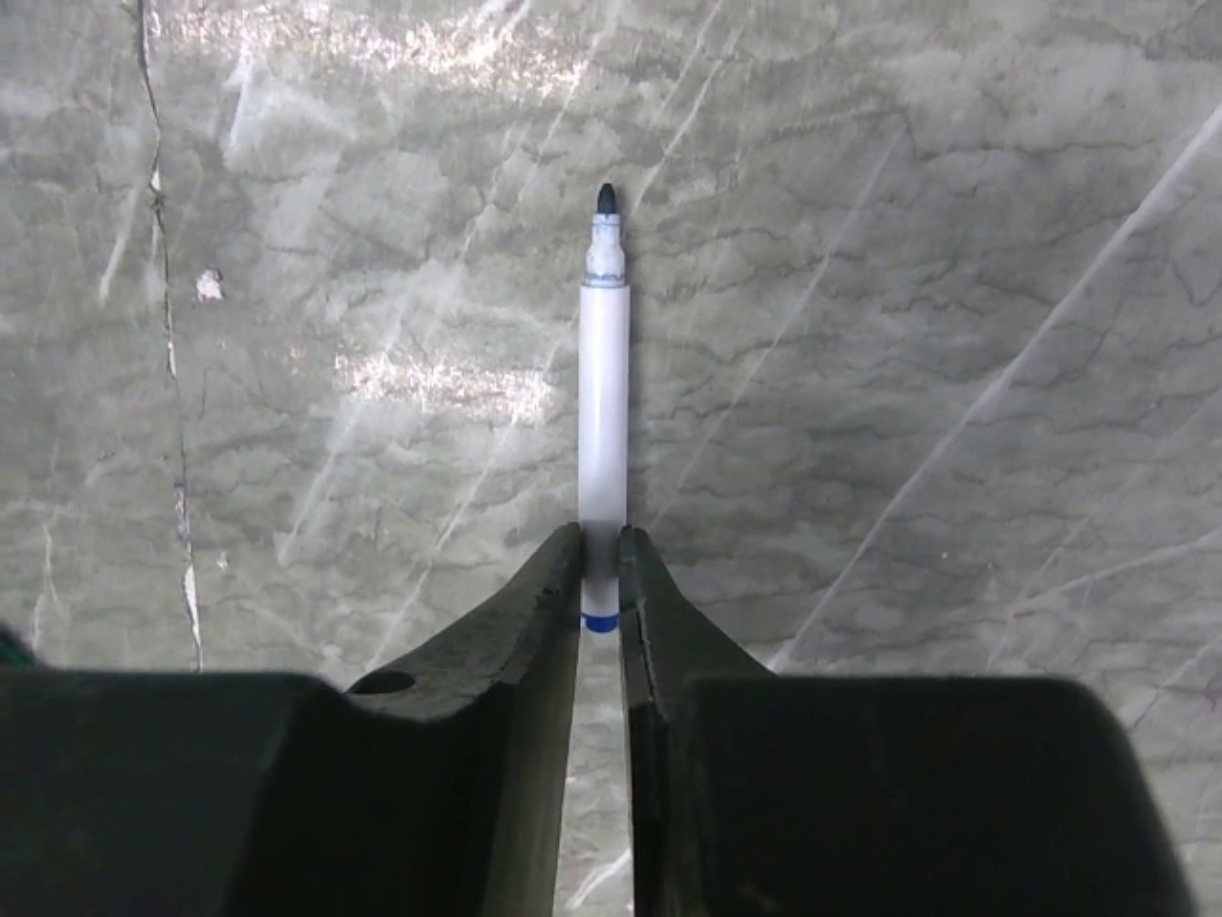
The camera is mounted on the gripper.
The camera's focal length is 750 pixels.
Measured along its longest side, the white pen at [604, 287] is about 8.9 cm.
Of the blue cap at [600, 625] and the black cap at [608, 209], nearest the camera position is the black cap.
